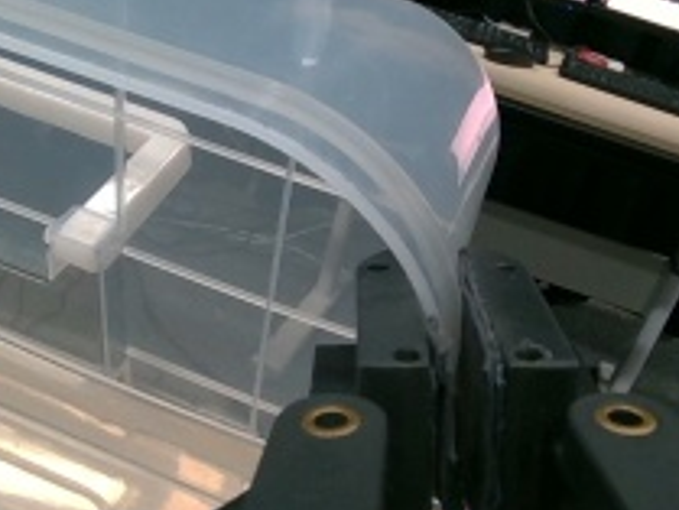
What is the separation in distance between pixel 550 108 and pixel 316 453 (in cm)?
102.1

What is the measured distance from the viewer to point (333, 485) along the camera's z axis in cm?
6.2

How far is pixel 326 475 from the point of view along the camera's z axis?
6.4 cm

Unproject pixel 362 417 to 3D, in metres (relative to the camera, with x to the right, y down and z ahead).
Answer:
(0.002, 0.017, 0.072)

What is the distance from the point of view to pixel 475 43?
128.9cm

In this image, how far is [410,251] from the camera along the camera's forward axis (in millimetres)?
94

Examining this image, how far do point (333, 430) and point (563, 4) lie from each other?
1487 mm

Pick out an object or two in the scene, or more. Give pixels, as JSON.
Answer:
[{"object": "raised lid", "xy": [407, 112]}]

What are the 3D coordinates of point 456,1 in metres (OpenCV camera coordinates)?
(0.254, -0.547, 1.510)

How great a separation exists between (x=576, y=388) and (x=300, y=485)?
0.033 metres

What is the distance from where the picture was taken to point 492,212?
1641 mm

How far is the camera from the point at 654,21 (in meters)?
1.336

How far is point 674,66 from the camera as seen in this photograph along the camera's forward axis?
56.79 inches

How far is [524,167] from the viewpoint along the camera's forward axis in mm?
1877
